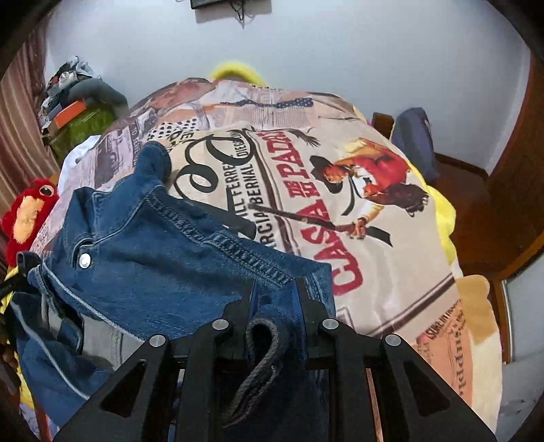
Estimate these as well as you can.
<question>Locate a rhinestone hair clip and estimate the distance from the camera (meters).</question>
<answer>I can't answer that: there isn't a rhinestone hair clip in the photo.</answer>
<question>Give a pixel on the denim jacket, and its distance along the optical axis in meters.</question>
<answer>(x=163, y=258), 0.142 meters</answer>
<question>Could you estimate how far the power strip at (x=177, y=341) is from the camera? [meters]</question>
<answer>I'd need a view that shows the power strip, and this one doesn't.</answer>
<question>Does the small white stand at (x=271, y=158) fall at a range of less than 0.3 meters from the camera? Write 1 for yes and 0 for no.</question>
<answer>There isn't a small white stand in this view.</answer>
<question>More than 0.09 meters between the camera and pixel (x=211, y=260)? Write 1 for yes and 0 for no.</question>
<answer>1</answer>
